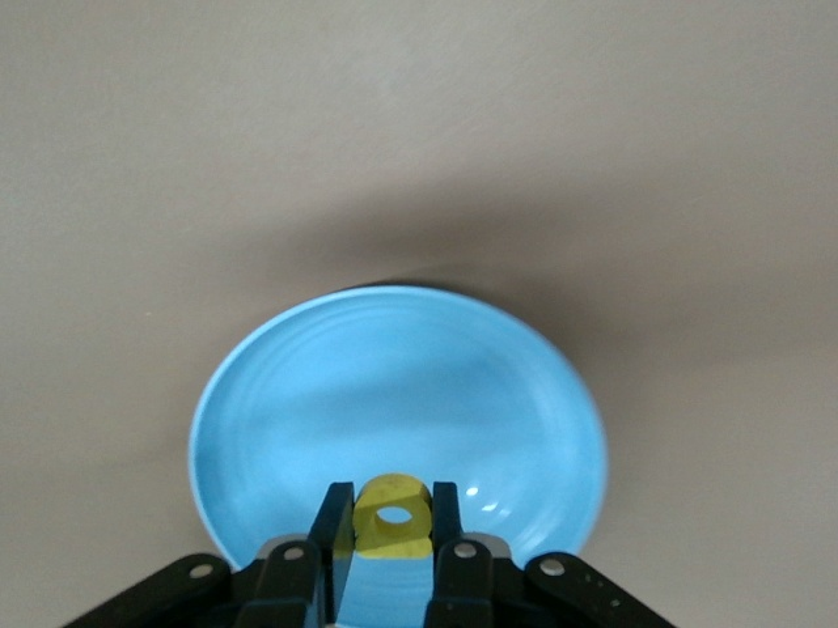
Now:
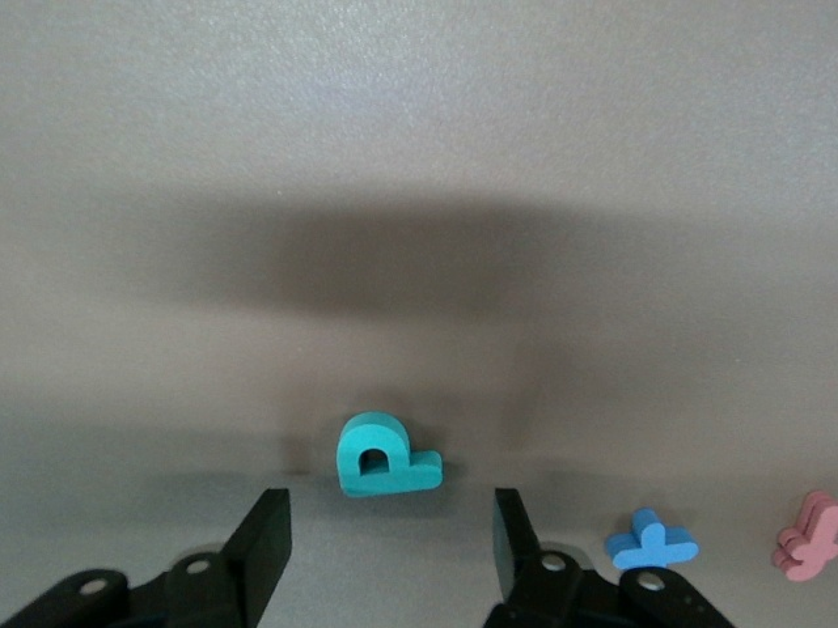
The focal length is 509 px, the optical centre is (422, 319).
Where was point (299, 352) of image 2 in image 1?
out of view
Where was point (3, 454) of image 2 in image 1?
[767, 367]
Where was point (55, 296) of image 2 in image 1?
[801, 259]
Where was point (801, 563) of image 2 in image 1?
out of view
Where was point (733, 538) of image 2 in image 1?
out of view
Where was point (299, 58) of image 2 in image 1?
out of view
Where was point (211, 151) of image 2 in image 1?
out of view
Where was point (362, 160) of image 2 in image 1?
out of view
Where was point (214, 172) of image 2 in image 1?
out of view
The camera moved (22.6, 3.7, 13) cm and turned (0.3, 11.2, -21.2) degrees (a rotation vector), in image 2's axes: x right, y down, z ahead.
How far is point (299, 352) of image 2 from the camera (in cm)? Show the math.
Same point in image 1: out of view, so can't triangulate
Depth by eye ≈ 14.6 cm
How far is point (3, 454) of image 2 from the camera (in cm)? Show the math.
Same point in image 1: (767, 367)
Lens distortion: small
Corrected for the turn = (767, 367) rotated by (-0.3, -11.2, 21.2) degrees = (604, 458)
Parallax in x = 604 - 3 = 601 px
Pixels from centre = 604 - 422 = 182 px
Depth = (focal length × move right - pixels from centre × move ahead) / parallax = (509 × 22.6 - 182 × 13) / 601 = (11503.4 - 2366) / 601 = 9137.4 / 601 = 15.2 cm
